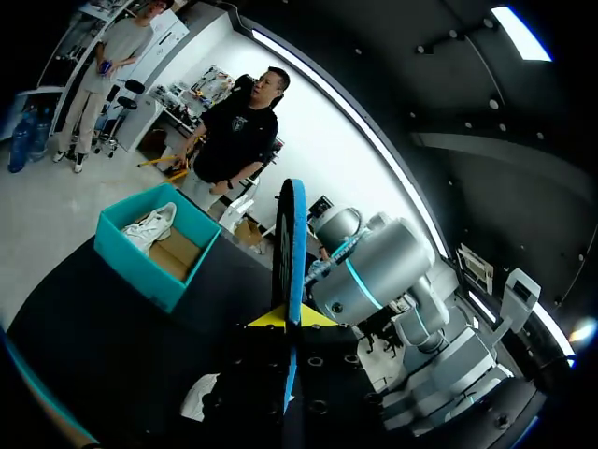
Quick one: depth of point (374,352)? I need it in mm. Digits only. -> 2930
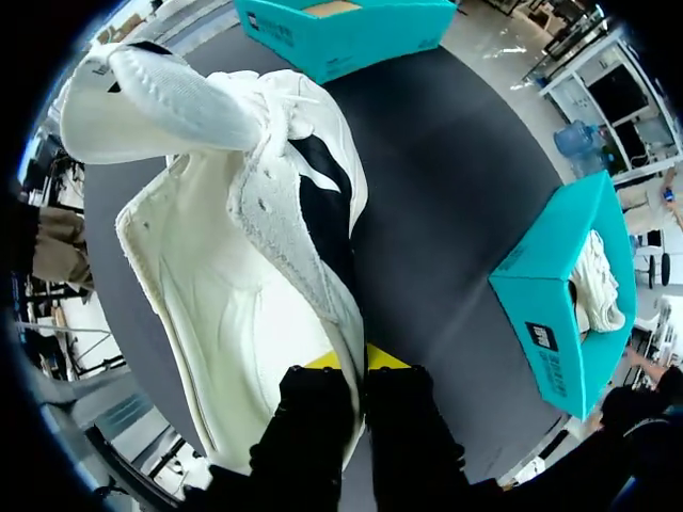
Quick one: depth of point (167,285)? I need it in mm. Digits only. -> 145
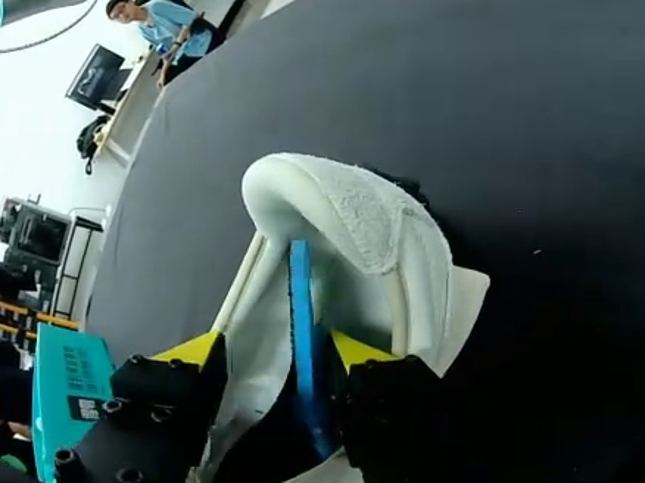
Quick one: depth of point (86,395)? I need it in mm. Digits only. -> 299
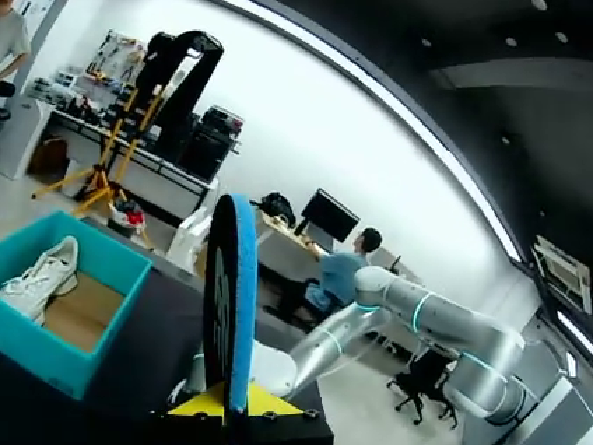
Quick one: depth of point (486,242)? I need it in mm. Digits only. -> 3860
